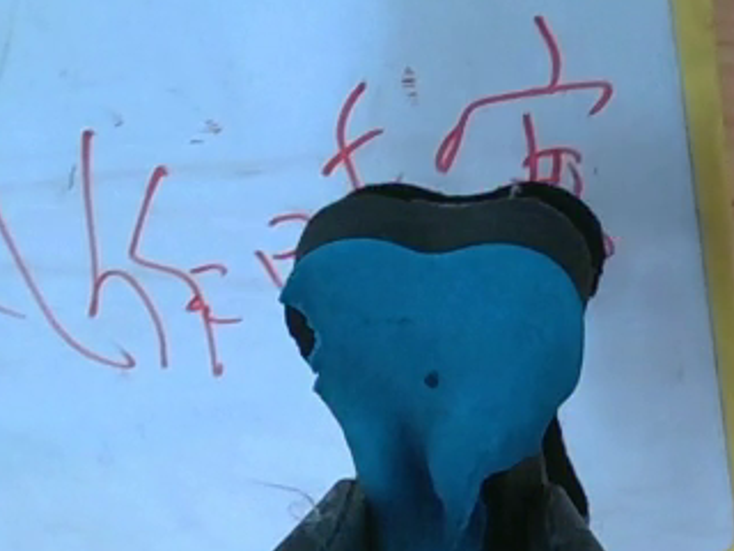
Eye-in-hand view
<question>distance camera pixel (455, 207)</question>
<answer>0.118 m.</answer>
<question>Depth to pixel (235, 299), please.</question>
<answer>0.223 m.</answer>
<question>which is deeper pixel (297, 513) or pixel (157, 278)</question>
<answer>Pixel (297, 513).</answer>
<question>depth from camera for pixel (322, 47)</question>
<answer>0.180 m.</answer>
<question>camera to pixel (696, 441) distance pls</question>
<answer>0.228 m.</answer>
